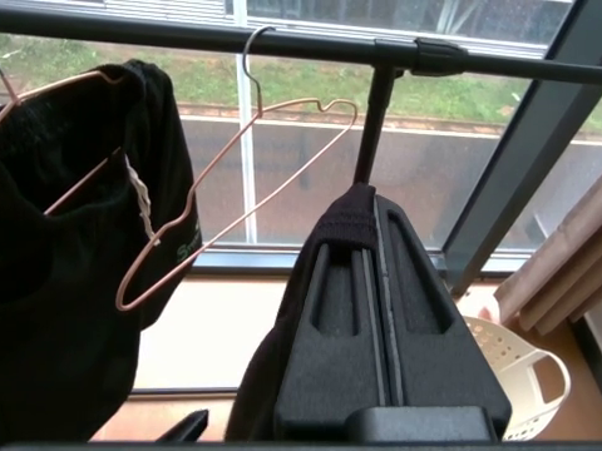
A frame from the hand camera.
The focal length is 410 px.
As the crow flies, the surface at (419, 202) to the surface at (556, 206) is 0.42 m.
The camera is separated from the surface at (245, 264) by 1.41 m.
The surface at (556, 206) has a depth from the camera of 1.21 m.
